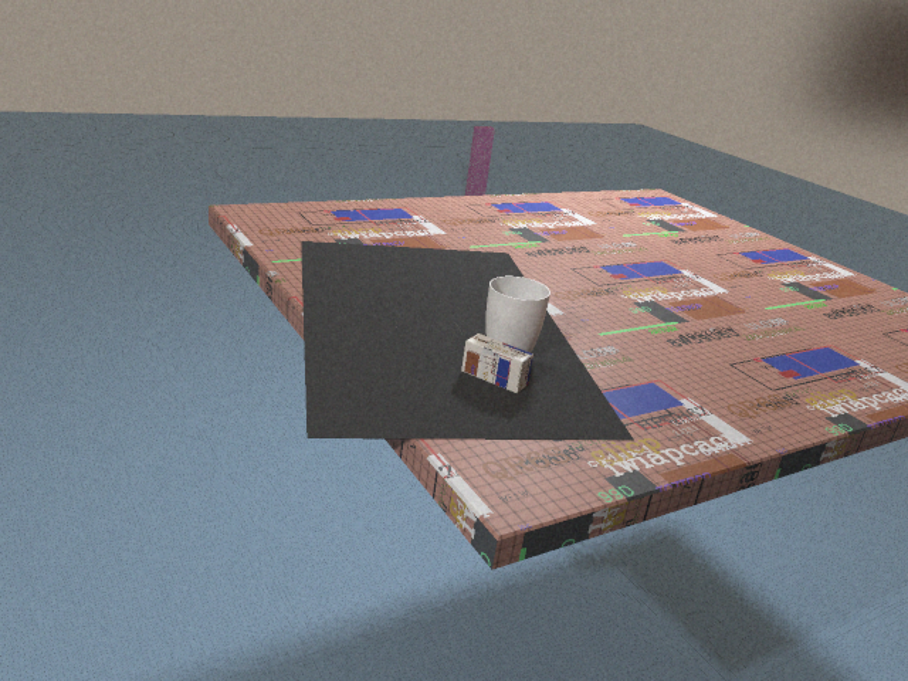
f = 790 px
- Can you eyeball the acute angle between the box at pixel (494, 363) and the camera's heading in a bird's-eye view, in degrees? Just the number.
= 62
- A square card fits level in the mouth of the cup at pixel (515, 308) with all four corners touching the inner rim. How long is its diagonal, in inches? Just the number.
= 2.2
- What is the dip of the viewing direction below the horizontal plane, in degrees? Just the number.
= 26
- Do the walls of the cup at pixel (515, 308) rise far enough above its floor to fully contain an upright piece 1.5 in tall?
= yes
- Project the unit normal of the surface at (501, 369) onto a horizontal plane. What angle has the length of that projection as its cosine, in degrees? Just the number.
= 0
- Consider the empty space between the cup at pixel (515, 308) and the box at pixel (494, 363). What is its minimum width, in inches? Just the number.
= 0.9
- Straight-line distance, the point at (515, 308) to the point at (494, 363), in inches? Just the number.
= 2.3
